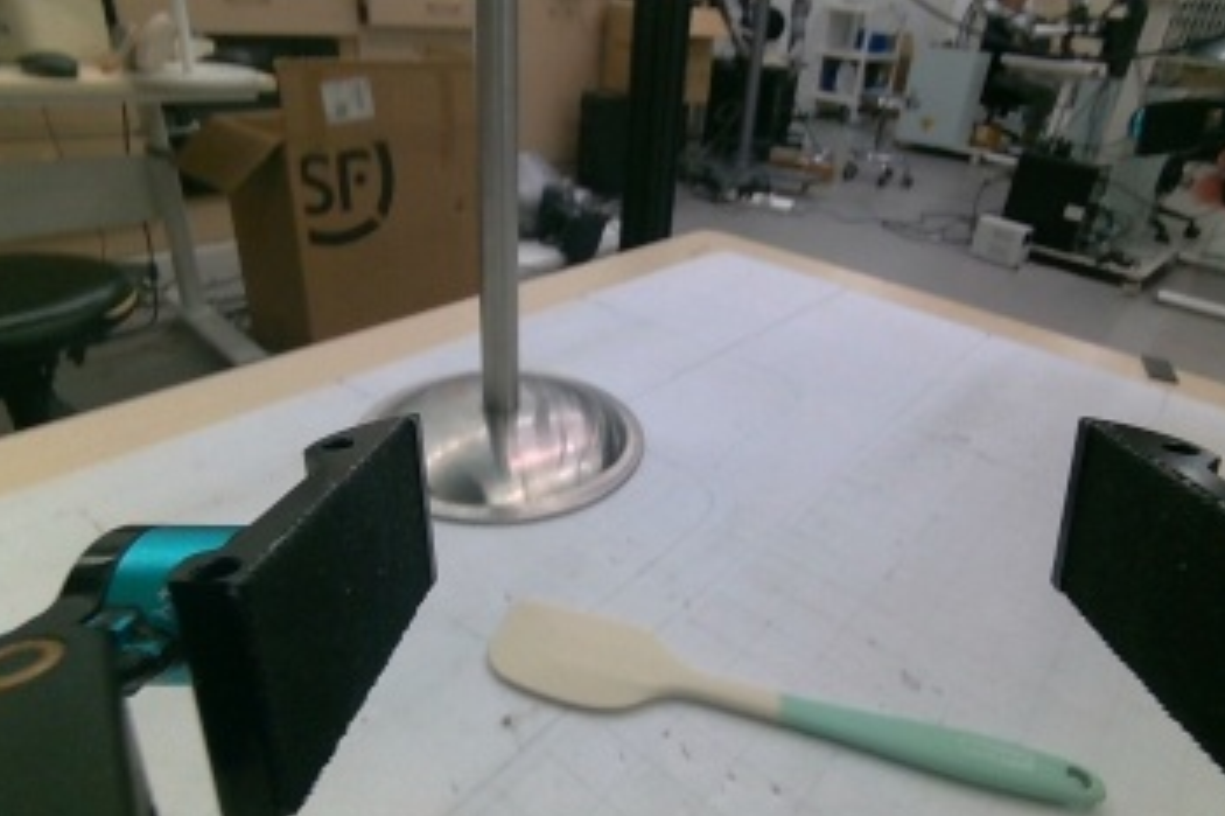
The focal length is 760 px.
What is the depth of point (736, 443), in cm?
42.1
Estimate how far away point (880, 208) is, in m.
3.773
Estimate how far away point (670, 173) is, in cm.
151.9
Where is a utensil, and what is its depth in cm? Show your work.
Pixel: (579, 656)
Opposite edges: (496, 638), (1104, 790)
Span in pixels = √((1104 - 496)² + (790 - 638)²) = 627 px
Real span ≈ 21.2 cm
Depth = focal length × real span / span in pixels = 760 × 21.2 / 627 = 25.7 cm
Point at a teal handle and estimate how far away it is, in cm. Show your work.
Pixel: (974, 758)
Opposite edges: (782, 710), (1105, 791)
Span in pixels = √((1105 - 782)² + (791 - 710)²) = 333 px
Real span ≈ 10.6 cm
Depth = focal length × real span / span in pixels = 760 × 10.6 / 333 = 24.2 cm
